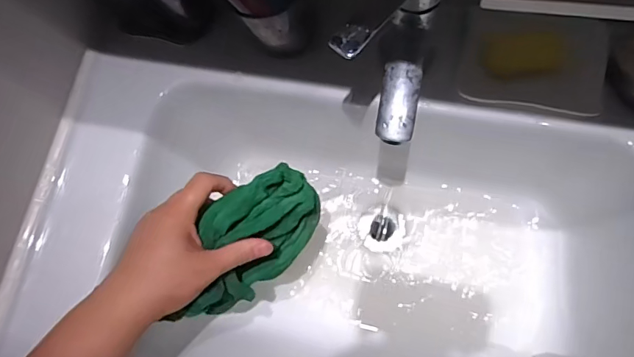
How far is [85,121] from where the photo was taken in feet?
1.572

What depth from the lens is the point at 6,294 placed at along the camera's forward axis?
17.12 inches

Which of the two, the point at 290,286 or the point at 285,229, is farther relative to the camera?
the point at 290,286

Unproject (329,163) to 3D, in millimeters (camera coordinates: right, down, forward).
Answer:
(19, -20, 576)

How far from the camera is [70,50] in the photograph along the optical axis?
47.6cm

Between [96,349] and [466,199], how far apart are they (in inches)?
17.13

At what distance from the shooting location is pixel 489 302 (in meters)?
0.530

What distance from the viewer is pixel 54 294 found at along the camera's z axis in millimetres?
452

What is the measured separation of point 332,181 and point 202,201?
0.232m

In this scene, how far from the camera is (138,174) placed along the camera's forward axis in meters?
0.475

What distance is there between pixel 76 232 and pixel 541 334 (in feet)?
1.638

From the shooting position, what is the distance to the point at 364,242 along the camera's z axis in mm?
559

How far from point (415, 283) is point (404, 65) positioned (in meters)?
0.303

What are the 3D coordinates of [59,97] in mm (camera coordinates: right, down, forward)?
(-255, -82, 483)

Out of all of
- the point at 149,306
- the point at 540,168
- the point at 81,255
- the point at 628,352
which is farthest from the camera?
the point at 540,168

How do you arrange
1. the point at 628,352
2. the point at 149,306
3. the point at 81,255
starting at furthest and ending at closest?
the point at 81,255 > the point at 628,352 > the point at 149,306

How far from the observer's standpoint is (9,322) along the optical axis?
431 millimetres

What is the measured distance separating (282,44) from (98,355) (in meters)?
0.301

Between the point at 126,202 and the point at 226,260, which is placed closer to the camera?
the point at 226,260

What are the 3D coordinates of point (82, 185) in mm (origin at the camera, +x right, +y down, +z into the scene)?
(-227, 6, 473)

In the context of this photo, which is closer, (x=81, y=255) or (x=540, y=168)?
(x=81, y=255)

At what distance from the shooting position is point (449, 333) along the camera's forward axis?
1.736ft

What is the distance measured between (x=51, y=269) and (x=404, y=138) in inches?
13.70
